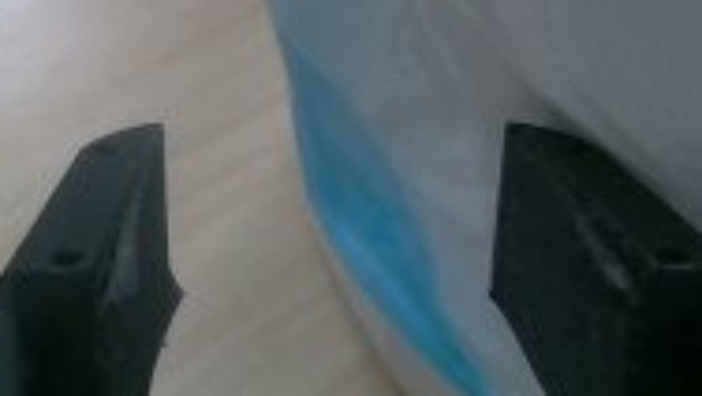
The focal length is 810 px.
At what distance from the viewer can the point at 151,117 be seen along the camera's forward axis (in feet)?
0.780

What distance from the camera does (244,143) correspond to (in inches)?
9.32

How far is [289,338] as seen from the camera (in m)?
0.201

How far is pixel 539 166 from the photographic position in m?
0.092

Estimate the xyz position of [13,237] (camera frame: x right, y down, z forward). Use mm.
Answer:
(-89, 11, 207)

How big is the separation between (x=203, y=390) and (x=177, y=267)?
1.35 inches

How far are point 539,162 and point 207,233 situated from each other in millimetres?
138

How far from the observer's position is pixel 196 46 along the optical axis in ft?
0.850

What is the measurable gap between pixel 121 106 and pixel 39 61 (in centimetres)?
3.4

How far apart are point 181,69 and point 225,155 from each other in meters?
0.038

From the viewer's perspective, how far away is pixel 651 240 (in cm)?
7.7

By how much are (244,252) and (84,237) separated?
0.455 ft

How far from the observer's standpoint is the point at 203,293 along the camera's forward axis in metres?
0.205

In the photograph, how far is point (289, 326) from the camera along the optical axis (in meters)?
0.202

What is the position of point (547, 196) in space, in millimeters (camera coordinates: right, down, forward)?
(21, 0, 91)

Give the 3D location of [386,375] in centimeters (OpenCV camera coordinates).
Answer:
(0.8, 4.2, 19.8)

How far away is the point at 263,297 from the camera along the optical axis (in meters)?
0.207
